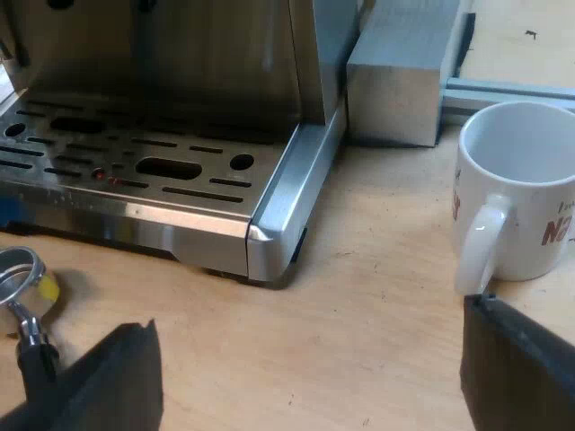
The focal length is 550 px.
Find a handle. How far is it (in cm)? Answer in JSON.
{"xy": [476, 268], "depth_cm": 32.8}
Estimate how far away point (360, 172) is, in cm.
48.2
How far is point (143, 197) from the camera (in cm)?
40.9
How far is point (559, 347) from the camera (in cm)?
8.4
